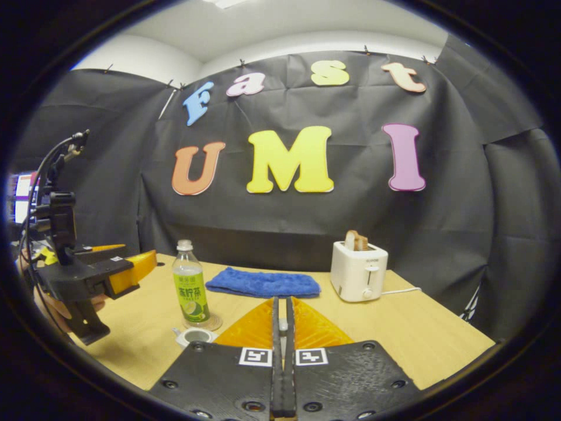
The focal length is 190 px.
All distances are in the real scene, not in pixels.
the point at 257,314 ↔ the point at 232,85 distance: 136cm
the point at 362,311 vs the point at 364,345 nearer camera: The point at 364,345
Euclidean distance the point at 364,345 to the point at 312,268: 69cm
